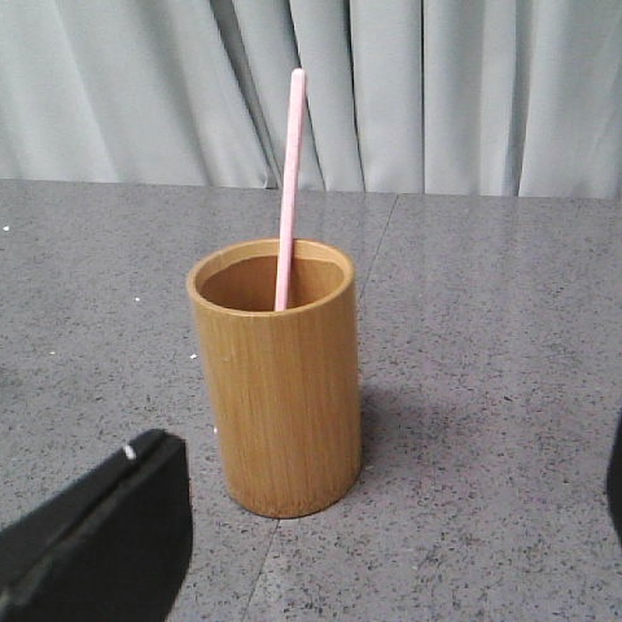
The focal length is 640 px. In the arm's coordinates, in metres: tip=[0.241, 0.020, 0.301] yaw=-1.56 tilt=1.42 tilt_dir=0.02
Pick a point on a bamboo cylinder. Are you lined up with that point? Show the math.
Bamboo cylinder: pixel (280, 368)
Going straight down, the gripper lands: below the image
Gap right in the image: about -0.056 m
Gap up in the image: about 0.154 m
Image right, in the arm's axes = (cos(yaw), sin(yaw)) = (cos(-1.56), sin(-1.56)) = (0.011, -1.000)
Image up, in the arm's axes = (-sin(yaw), cos(yaw)) = (1.000, 0.011)
Move = gap right * image right + gap up * image up = -0.056 * (0.011, -1.000) + 0.154 * (1.000, 0.011) = (0.153, 0.058) m
New position = tip + move = (0.241, 0.020) + (0.153, 0.058) = (0.394, 0.078) m
Length of the move = sqrt(0.153^2 + 0.058^2) = 0.164 m
Lined up (within 0.02 m)? 0.164 >= 0.02, so no
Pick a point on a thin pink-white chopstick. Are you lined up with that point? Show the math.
Thin pink-white chopstick: pixel (298, 77)
Going straight down, the gripper lands: below the image
Gap right in the image: about -0.046 m
Gap up in the image: about 0.263 m
Image right, in the arm's axes = (cos(yaw), sin(yaw)) = (cos(-1.56), sin(-1.56)) = (0.011, -1.000)
Image up, in the arm's axes = (-sin(yaw), cos(yaw)) = (1.000, 0.011)
Move = gap right * image right + gap up * image up = -0.046 * (0.011, -1.000) + 0.263 * (1.000, 0.011) = (0.262, 0.049) m
New position = tip + move = (0.241, 0.020) + (0.262, 0.049) = (0.503, 0.069) m
Length of the move = sqrt(0.262^2 + 0.049^2) = 0.267 m
Lined up (within 0.02 m)? 0.267 >= 0.02, so no
